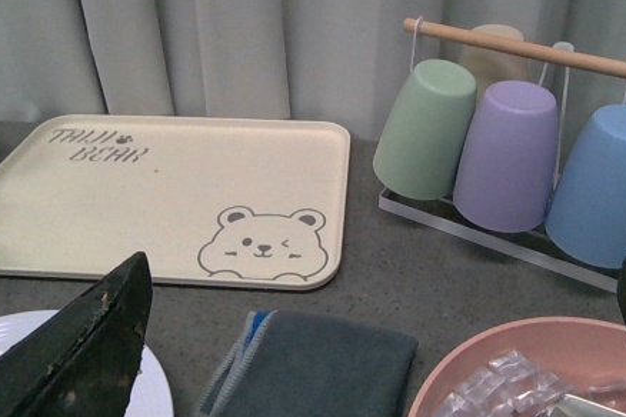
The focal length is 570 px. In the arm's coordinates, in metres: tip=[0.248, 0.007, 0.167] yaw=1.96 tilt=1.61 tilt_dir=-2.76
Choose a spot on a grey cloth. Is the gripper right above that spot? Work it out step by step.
Grey cloth: pixel (307, 389)
Going straight down, the gripper lands: below the image
Gap right in the image: about -0.028 m
Gap up in the image: about 0.176 m
Image right, in the arm's axes = (cos(yaw), sin(yaw)) = (cos(1.96), sin(1.96)) = (-0.379, 0.925)
Image up, in the arm's axes = (-sin(yaw), cos(yaw)) = (-0.925, -0.379)
Move = gap right * image right + gap up * image up = -0.028 * (-0.379, 0.925) + 0.176 * (-0.925, -0.379) = (-0.152, -0.093) m
Target = tip + move = (0.248, 0.007) + (-0.152, -0.093) = (0.096, -0.086) m
Length of the move = sqrt((-0.152)^2 + (-0.093)^2) = 0.178 m
Lined up (within 0.02 m)? 0.178 >= 0.02, so no
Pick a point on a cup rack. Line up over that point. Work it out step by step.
Cup rack: pixel (533, 247)
Going straight down, the gripper lands: below the image
Gap right in the image: about 0.165 m
Gap up in the image: about 0.316 m
Image right, in the arm's axes = (cos(yaw), sin(yaw)) = (cos(1.96), sin(1.96)) = (-0.379, 0.925)
Image up, in the arm's axes = (-sin(yaw), cos(yaw)) = (-0.925, -0.379)
Move = gap right * image right + gap up * image up = 0.165 * (-0.379, 0.925) + 0.316 * (-0.925, -0.379) = (-0.355, 0.033) m
Target = tip + move = (0.248, 0.007) + (-0.355, 0.033) = (-0.107, 0.040) m
Length of the move = sqrt((-0.355)^2 + 0.033^2) = 0.357 m
Already lined up (within 0.02 m)? 0.357 >= 0.02, so no
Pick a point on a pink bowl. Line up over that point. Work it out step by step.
Pink bowl: pixel (552, 346)
Going straight down, the gripper lands: below the image
Gap right in the image: about 0.116 m
Gap up in the image: about 0.153 m
Image right, in the arm's axes = (cos(yaw), sin(yaw)) = (cos(1.96), sin(1.96)) = (-0.379, 0.925)
Image up, in the arm's axes = (-sin(yaw), cos(yaw)) = (-0.925, -0.379)
Move = gap right * image right + gap up * image up = 0.116 * (-0.379, 0.925) + 0.153 * (-0.925, -0.379) = (-0.185, 0.049) m
Target = tip + move = (0.248, 0.007) + (-0.185, 0.049) = (0.063, 0.056) m
Length of the move = sqrt((-0.185)^2 + 0.049^2) = 0.191 m
Already lined up (within 0.02 m)? 0.191 >= 0.02, so no
